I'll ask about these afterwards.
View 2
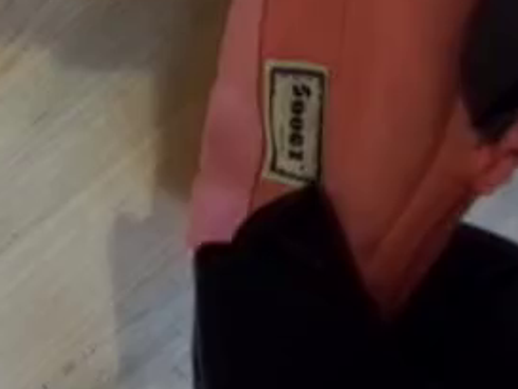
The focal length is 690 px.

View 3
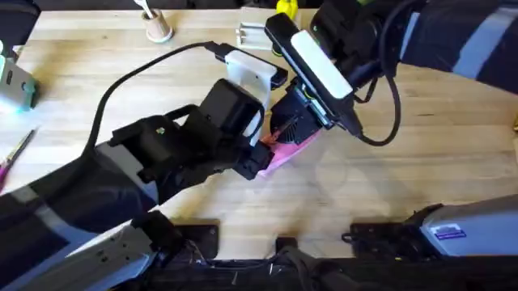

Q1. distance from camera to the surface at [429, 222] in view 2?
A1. 166 mm.

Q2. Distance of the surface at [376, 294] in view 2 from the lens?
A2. 168 mm.

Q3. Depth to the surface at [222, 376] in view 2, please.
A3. 128 mm.

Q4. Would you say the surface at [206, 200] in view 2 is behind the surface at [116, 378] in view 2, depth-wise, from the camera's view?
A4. Nope.

